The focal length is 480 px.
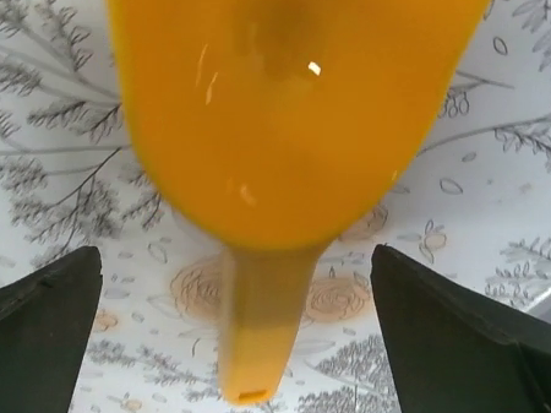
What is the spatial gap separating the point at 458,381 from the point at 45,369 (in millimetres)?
86

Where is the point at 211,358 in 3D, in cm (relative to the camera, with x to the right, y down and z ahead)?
(-2.8, 6.5, 20.6)

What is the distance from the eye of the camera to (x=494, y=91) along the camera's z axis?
13.2 cm

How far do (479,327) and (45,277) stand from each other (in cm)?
9.2

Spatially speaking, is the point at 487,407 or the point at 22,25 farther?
the point at 22,25

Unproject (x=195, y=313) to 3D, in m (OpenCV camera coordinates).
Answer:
(-0.031, 0.041, 0.185)

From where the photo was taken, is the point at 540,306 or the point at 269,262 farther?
the point at 540,306

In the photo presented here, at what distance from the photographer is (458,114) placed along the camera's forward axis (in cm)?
13.6

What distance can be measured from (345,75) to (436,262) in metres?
0.11

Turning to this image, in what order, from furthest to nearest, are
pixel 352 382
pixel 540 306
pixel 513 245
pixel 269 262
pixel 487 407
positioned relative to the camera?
pixel 352 382, pixel 540 306, pixel 513 245, pixel 269 262, pixel 487 407

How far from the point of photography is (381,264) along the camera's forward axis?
5.65 inches

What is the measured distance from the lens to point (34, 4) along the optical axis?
0.11 metres

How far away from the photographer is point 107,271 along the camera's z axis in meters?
0.17

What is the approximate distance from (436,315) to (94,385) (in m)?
0.17

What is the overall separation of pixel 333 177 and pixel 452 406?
1.97 inches

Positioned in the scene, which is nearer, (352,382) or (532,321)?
(532,321)

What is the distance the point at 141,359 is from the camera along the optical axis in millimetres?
203

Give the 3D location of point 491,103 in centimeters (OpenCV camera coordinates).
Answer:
(5.9, -2.8, 13.5)

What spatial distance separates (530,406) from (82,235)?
0.13 metres

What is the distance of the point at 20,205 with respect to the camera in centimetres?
14.5

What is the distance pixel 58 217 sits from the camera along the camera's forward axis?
0.491 feet

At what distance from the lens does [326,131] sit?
0.09m

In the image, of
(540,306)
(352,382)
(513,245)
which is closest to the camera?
(513,245)
